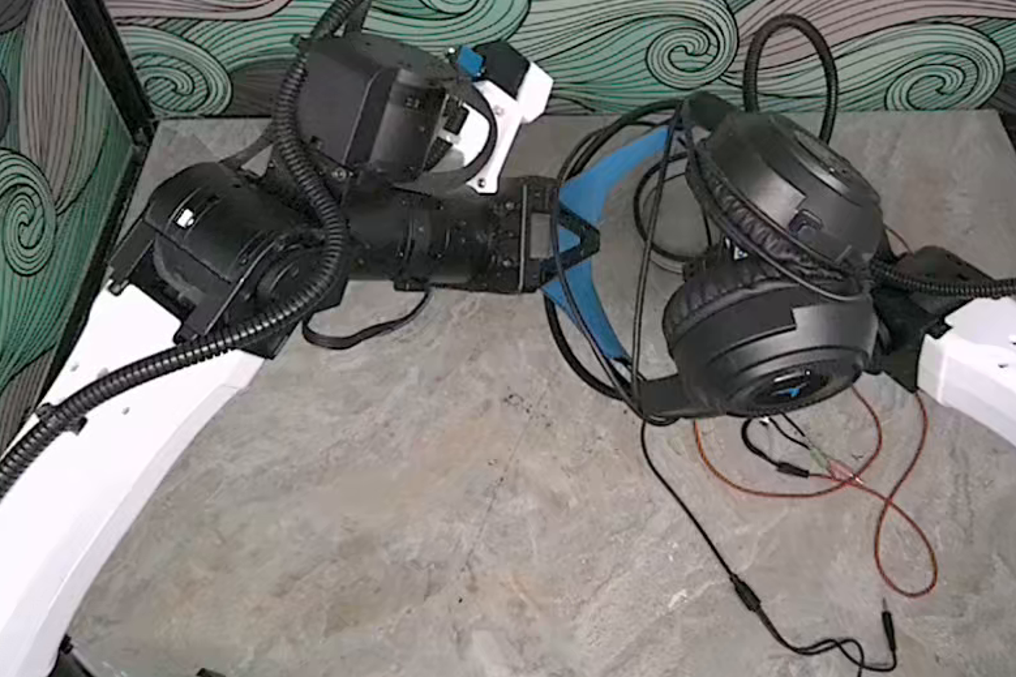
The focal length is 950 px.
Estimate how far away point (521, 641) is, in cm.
82.9
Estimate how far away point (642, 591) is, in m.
0.858
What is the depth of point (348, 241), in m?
0.446
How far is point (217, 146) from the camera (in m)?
1.228
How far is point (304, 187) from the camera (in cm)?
43.7
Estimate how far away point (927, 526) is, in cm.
90.1
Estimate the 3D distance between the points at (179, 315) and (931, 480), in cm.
78.1
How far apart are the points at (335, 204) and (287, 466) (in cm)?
57.8
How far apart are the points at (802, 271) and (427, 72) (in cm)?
20.1
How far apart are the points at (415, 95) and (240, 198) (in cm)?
9.4
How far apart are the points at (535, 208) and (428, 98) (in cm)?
9.8
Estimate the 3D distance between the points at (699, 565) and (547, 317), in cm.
41.8
